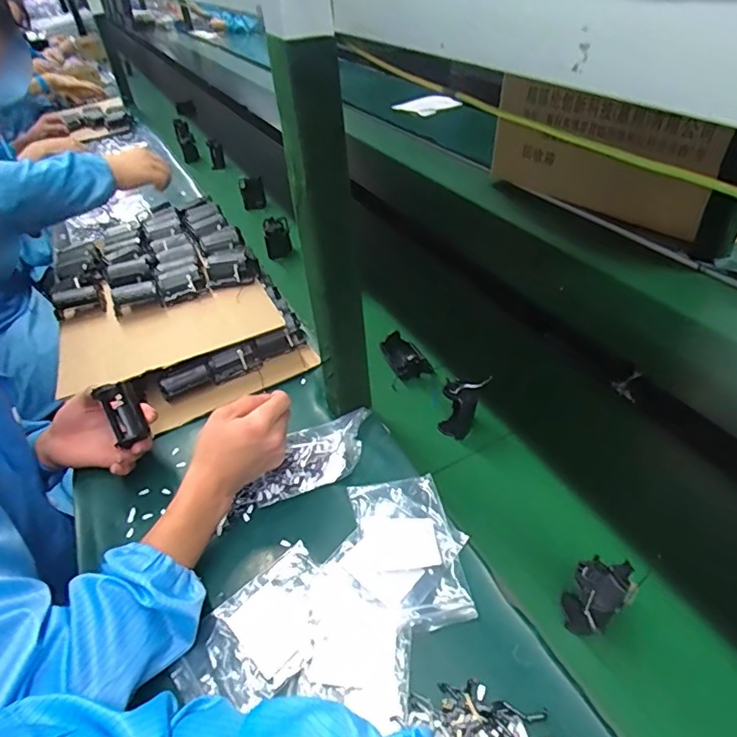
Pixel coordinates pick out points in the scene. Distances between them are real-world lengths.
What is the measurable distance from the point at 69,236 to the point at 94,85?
1105 mm

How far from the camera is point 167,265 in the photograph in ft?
2.636

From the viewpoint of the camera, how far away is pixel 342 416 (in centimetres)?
60.7

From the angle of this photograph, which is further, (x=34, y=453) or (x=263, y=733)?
(x=34, y=453)

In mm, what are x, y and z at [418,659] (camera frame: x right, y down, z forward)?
(42, 244, 432)

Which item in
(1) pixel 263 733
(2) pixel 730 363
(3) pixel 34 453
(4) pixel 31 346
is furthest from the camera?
(4) pixel 31 346

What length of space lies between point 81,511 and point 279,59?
523 mm

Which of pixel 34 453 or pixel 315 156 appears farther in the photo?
pixel 34 453

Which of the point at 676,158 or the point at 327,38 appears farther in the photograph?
the point at 676,158

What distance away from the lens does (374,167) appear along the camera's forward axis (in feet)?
3.778

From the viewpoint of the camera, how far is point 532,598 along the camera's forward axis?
0.467 meters

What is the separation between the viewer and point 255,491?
0.564 meters

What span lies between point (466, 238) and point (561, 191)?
23.0 cm

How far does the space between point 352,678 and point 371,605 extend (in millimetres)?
60

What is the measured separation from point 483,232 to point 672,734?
37.98 inches

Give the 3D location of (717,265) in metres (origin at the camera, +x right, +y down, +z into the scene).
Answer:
(0.578, -0.171, 0.854)

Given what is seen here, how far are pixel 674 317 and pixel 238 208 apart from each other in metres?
0.860

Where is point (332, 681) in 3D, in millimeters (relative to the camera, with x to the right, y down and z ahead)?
(-29, 259, 427)

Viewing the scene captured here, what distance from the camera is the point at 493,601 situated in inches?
18.19

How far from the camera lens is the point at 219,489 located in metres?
0.509

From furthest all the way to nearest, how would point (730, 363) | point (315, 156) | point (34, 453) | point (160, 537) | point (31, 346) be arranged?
point (31, 346), point (730, 363), point (34, 453), point (160, 537), point (315, 156)

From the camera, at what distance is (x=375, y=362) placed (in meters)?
0.704

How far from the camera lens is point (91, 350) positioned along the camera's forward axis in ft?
2.394
